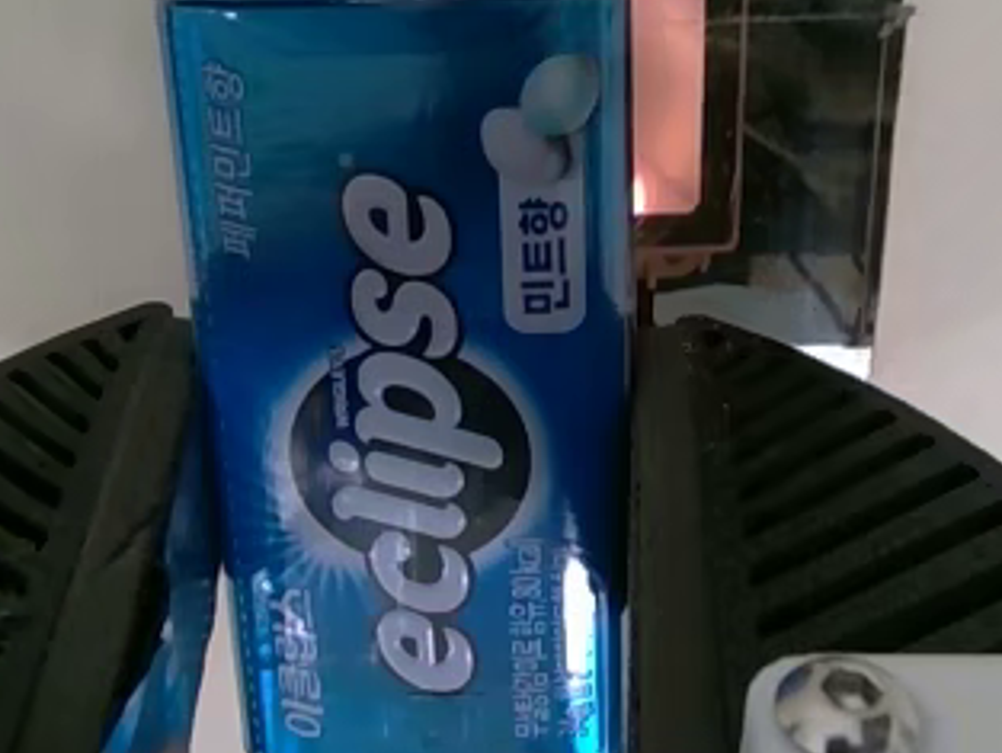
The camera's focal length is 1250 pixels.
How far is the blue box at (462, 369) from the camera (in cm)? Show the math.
Physical span: about 3.6 cm
Edges: (201, 376), (624, 366)
Span in pixels = sqrt((624 - 201)^2 + (376 - 366)^2) = 423 px
Depth = focal length * physical span / span in pixels = 1250 * 3.6 / 423 = 10.6 cm
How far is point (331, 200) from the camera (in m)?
0.102
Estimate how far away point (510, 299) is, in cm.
10.4
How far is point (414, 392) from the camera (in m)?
0.107
